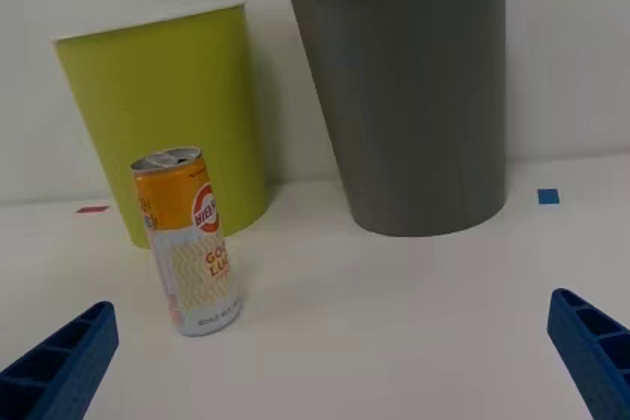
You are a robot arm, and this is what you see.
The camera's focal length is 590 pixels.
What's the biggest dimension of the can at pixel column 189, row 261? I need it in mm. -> It's 141 millimetres long.
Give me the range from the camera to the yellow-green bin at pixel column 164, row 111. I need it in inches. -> I'd estimate 21.7 inches.
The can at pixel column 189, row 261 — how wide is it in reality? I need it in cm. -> Best guess: 5.1 centimetres.
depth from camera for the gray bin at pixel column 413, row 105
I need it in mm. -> That's 491 millimetres.
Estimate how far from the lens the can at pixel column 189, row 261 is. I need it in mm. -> Roughly 417 millimetres.
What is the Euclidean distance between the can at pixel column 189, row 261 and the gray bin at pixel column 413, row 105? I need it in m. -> Roughly 0.217 metres.
